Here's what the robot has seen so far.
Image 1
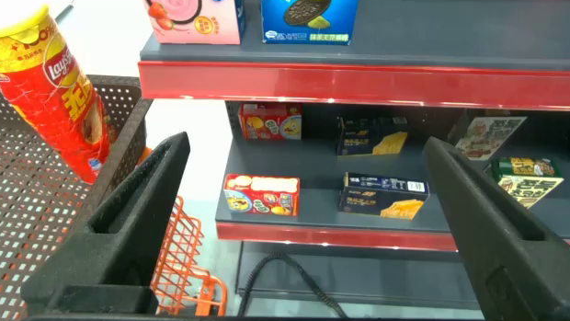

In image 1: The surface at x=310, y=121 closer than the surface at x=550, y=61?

No

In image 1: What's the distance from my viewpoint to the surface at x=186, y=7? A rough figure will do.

About 27 centimetres

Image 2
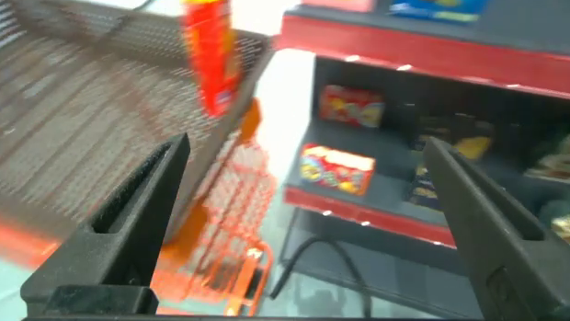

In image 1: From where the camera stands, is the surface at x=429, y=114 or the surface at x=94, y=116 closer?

The surface at x=94, y=116

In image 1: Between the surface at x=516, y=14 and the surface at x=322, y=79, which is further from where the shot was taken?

The surface at x=516, y=14

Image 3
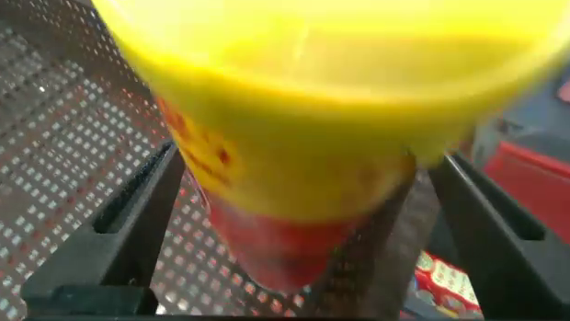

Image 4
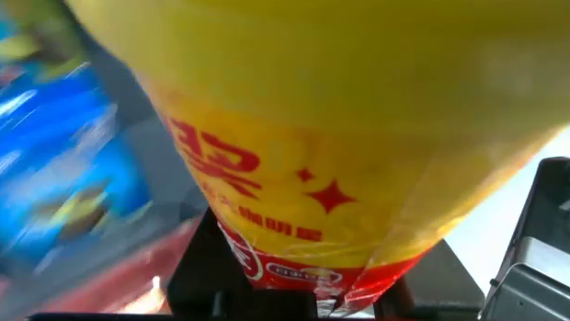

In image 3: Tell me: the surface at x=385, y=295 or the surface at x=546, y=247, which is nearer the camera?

The surface at x=546, y=247

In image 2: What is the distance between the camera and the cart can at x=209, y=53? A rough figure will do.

About 34 centimetres

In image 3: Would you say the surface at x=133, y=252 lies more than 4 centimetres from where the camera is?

Yes

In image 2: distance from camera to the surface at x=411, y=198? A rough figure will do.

About 63 centimetres

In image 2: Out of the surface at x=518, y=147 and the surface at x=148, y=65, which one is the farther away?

The surface at x=518, y=147

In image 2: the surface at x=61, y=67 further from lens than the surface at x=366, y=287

No

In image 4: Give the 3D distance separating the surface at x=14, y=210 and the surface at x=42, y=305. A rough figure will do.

About 10 centimetres

